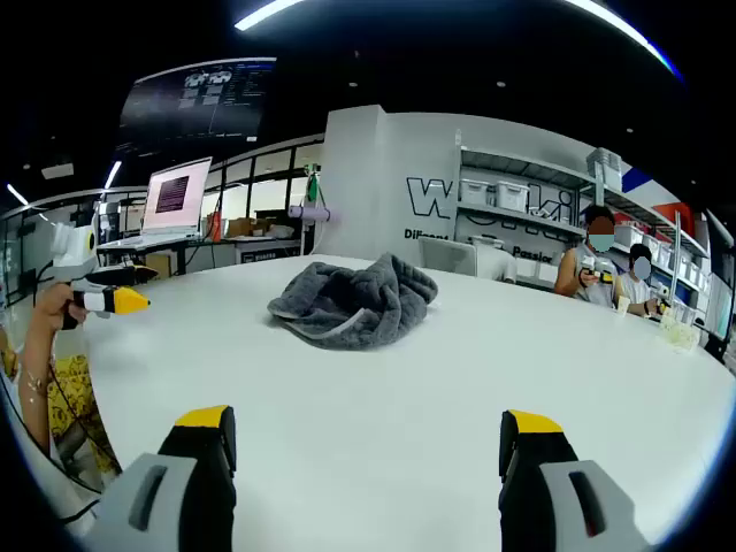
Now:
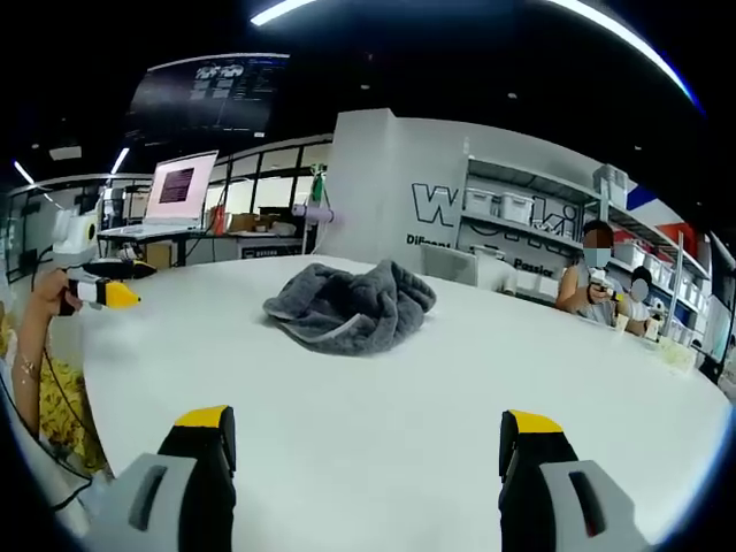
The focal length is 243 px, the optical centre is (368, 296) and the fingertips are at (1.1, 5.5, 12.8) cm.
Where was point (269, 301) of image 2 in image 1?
[273, 302]
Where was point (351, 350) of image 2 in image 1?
[357, 344]
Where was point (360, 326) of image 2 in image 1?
[364, 321]
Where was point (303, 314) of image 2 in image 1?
[307, 312]
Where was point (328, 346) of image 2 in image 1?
[333, 342]
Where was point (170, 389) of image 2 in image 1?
[178, 394]
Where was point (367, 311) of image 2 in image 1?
[370, 305]
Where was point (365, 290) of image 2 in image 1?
[367, 285]
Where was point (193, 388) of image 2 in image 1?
[201, 391]
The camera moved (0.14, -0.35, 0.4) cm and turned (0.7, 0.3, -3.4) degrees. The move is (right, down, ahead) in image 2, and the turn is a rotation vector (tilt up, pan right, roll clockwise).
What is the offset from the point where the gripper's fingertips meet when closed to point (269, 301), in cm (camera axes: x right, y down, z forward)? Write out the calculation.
Match in image 1: (273, 302)
Lens distortion: small
With the camera's turn undone = (273, 302) rotated by (-0.7, -0.3, 3.4) degrees = (271, 299)
Shift in x = 271 - 269 = 2 px, too small to triangulate
Estimated depth ≈ 34.0 cm
Right of the camera ≈ -14.8 cm
Down from the camera ≈ 0.9 cm
Offset = (right, down, depth) - fingertips = (-14.8, 0.9, 34.0) - (1.1, 5.5, 12.8) = (-15.9, -4.6, 21.2) cm
Between the fingers? no
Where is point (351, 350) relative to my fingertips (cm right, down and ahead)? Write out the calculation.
Match in image 1: (357, 344)
Lens distortion: small
With the camera's turn undone = (357, 344) rotated by (-0.7, -0.3, 3.4) degrees = (353, 346)
Shift in y = 346 - 350 = -4 px, too small to triangulate
Estimated depth ≈ 29.7 cm
Right of the camera ≈ -2.2 cm
Down from the camera ≈ 6.8 cm
Offset = (right, down, depth) - fingertips = (-2.2, 6.8, 29.7) - (1.1, 5.5, 12.8) = (-3.3, 1.3, 16.9) cm
Between the fingers? no
